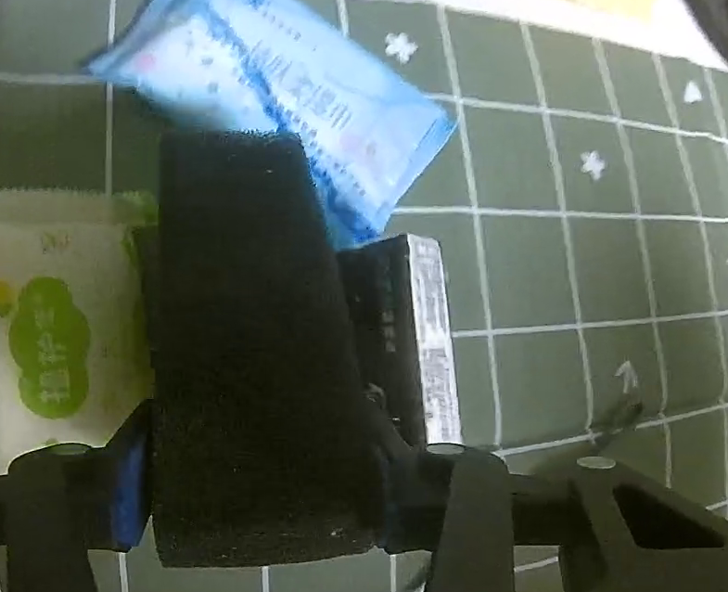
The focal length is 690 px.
Between the black sponge block at (248, 328) and the spot at pixel (715, 26), which is nearer the lens?
(A) the spot at pixel (715, 26)
(B) the black sponge block at (248, 328)
B
Say the depth of the white label at (415, 338).
(A) 48.8 centimetres
(B) 4.6 centimetres
(C) 22.2 centimetres
(D) 10.1 centimetres
C
How far is the spot at pixel (100, 516) from me, looking through this camera?
(A) 8.8 centimetres
(B) 5.2 centimetres
A
How far off is the spot at pixel (108, 471) from whoever took this picture?
(A) 17.2 centimetres
(B) 9.5 centimetres
B
Checking: how far is the spot at pixel (100, 516) from the spot at pixel (382, 29)?
(A) 51.0 centimetres
(B) 24.5 centimetres
(C) 11.7 centimetres
B
From where this photo was taken, how far away is the green grid tablecloth at (637, 217)?
(A) 31.7 centimetres
(B) 11.1 centimetres
(C) 53.5 centimetres
(D) 18.8 centimetres
A
What is the distance between the green grid tablecloth at (637, 217) and the white label at (415, 338), measured point to point?
(A) 16.0 centimetres
(B) 8.0 centimetres
A
Can you tell if the spot at pixel (137, 65) is more than 50 centimetres away from the camera?
(A) Yes
(B) No
B
